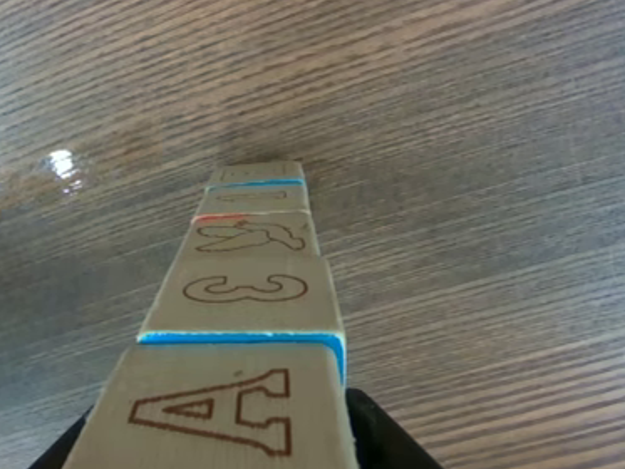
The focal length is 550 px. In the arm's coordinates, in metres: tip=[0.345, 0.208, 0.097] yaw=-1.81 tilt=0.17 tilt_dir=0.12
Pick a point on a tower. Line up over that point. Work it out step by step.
Tower: pixel (243, 292)
Going straight down, the gripper lands at: (256, 231)
Offset right in the image ~ 0.001 m
Offset up in the image ~ 0.024 m, ignoring height (the point only appears below the landing spot because of the viewpoint)
Image right, in the arm's axes = (cos(yaw), sin(yaw)) = (cos(-1.81), sin(-1.81)) = (-0.237, -0.972)
Image up, in the arm's axes = (-sin(yaw), cos(yaw)) = (0.972, -0.237)
Move = offset right * image right + offset up * image up = 0.001 * (-0.237, -0.972) + 0.024 * (0.972, -0.237) = (0.023, -0.007) m
Goal = tip + move = (0.345, 0.208) + (0.023, -0.007) = (0.368, 0.201) m
Distance to move = sqrt(0.023**2 + (-0.007)**2) = 0.024 m
Lined up to begin with (within 0.02 m)? 0.024 >= 0.02, so no
